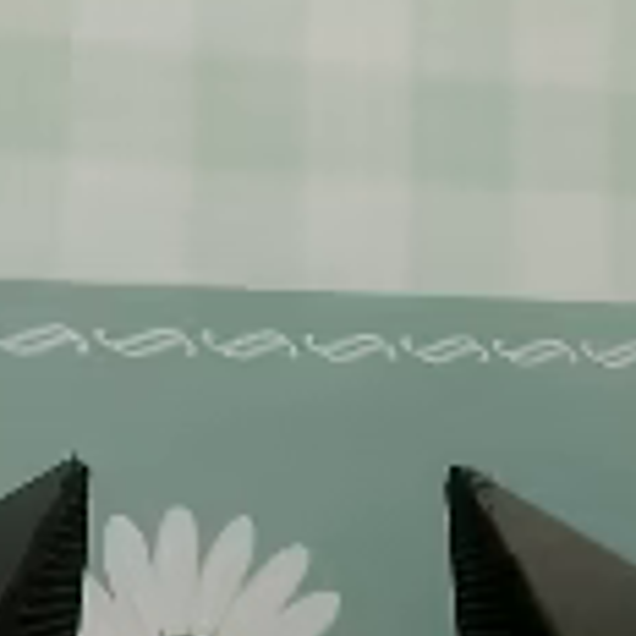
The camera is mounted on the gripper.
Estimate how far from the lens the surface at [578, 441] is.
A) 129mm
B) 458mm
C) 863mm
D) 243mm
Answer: B) 458mm
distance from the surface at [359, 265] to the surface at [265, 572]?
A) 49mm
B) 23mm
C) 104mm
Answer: C) 104mm
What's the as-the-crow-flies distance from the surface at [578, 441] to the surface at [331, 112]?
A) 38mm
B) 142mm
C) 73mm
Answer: B) 142mm
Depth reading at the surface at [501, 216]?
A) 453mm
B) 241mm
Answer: A) 453mm
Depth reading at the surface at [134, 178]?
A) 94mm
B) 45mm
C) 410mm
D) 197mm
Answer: C) 410mm
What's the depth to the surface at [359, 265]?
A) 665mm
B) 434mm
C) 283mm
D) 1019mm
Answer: B) 434mm
